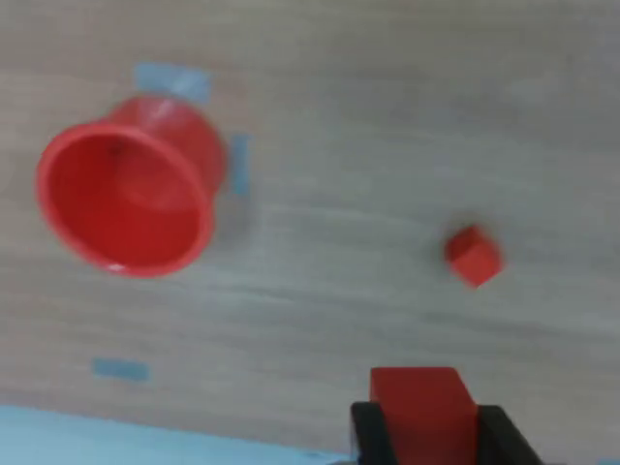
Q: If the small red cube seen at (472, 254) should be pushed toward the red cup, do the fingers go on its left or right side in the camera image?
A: right
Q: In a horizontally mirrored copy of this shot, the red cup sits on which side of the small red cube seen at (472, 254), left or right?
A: right
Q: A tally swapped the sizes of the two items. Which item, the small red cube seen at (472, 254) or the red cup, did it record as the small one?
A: the red cup
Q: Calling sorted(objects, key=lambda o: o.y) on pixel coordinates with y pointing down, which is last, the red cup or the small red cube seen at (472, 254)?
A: the small red cube
